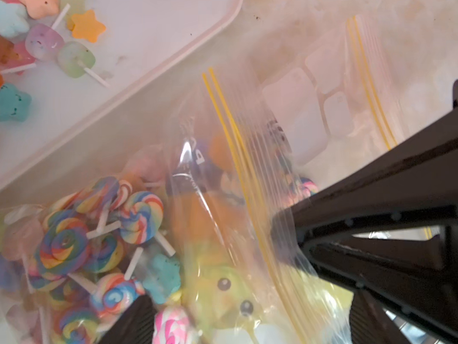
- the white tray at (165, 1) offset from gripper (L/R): Left by 0.062 m
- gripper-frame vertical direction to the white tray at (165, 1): Up
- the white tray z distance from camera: 0.217 m
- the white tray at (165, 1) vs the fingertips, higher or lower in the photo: Higher
